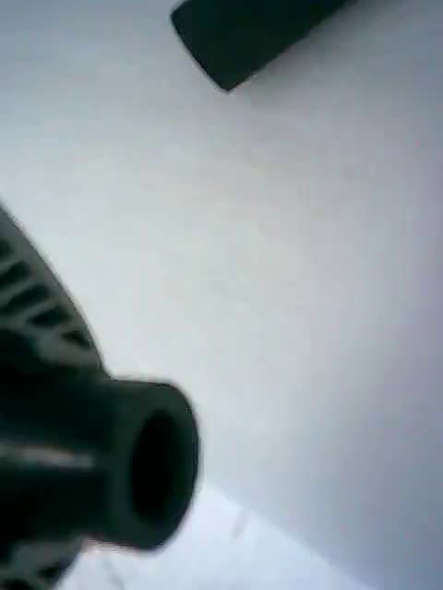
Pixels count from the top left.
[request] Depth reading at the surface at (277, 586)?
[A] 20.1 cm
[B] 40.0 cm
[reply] A
